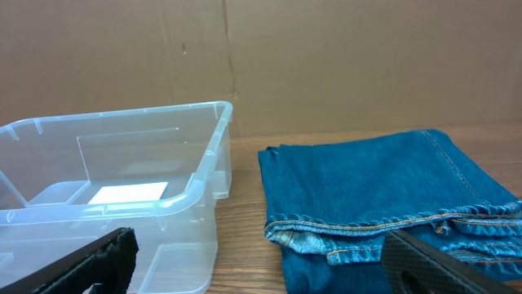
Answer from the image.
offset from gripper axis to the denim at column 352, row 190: right by 11.8 centimetres; down by 12.0 centimetres
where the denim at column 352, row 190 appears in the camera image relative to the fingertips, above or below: above
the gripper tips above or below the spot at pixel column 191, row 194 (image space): below
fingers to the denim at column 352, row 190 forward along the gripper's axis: 21.2 centimetres
